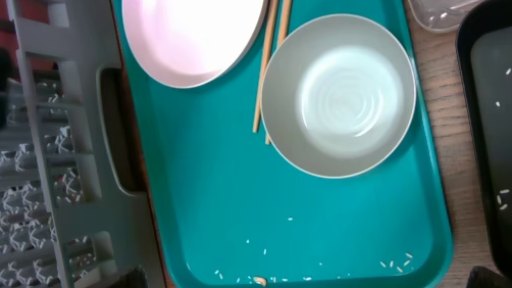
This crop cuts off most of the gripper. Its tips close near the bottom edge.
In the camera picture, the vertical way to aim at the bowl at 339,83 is up.
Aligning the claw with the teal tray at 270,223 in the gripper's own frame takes 3.5 cm to the left and 11.9 cm down.
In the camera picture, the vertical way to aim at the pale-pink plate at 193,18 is up.
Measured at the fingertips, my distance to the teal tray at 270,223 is 23.6 cm.
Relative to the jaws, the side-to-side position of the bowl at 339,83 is 2.8 cm to the right.
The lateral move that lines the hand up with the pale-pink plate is 12.0 cm to the left.
